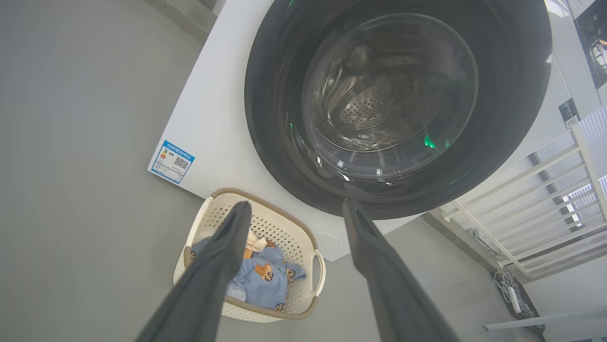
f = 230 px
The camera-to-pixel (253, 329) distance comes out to 49 centimetres.
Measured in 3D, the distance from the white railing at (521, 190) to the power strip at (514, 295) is 100 centimetres.
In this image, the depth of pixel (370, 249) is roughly 8 centimetres.
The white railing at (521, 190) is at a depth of 155 centimetres.
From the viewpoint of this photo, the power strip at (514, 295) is 188 centimetres away.
